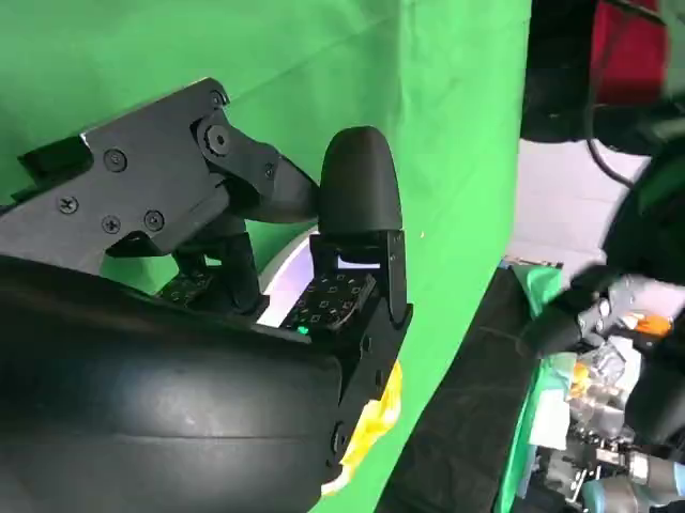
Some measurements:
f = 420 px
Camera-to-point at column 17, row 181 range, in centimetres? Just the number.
13.7
